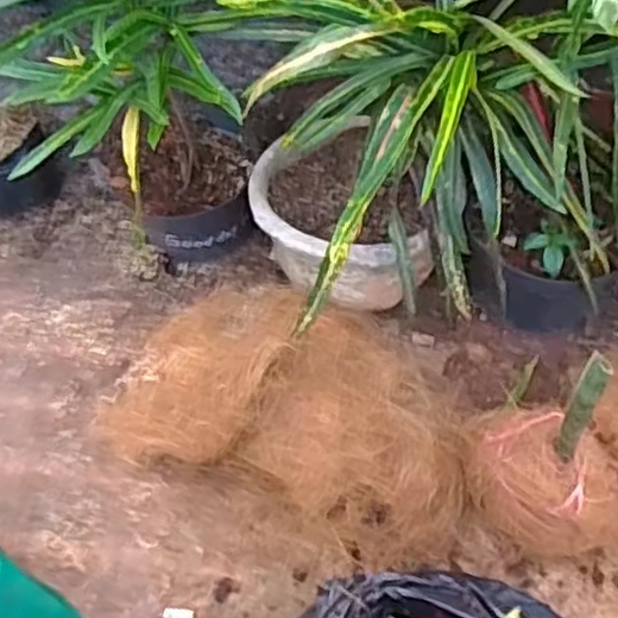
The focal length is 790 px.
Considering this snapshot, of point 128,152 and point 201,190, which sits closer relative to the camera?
point 128,152

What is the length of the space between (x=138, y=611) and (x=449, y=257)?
424 millimetres

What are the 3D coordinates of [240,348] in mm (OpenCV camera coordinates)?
(-67, 36, 774)

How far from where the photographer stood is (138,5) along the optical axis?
28.05 inches

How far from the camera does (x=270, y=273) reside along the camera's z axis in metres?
0.93

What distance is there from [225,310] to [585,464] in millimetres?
360

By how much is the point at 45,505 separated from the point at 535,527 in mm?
456

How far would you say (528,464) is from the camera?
0.70 metres

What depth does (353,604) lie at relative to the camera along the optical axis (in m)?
0.62

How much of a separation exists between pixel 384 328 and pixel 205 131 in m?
0.32

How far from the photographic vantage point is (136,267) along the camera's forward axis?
0.94 m

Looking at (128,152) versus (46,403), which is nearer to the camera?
(128,152)

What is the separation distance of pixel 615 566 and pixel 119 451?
1.555 feet

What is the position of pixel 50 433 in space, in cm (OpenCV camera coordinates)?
(-28.0, 13.1, 86.1)

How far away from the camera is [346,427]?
30.20 inches

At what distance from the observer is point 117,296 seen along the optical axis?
0.93 metres

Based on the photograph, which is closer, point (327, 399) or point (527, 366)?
point (327, 399)

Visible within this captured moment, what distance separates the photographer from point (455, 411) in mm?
851

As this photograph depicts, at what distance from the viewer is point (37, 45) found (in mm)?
671

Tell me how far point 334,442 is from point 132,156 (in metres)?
0.33

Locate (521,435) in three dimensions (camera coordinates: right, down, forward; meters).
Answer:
(0.180, 0.104, 0.717)
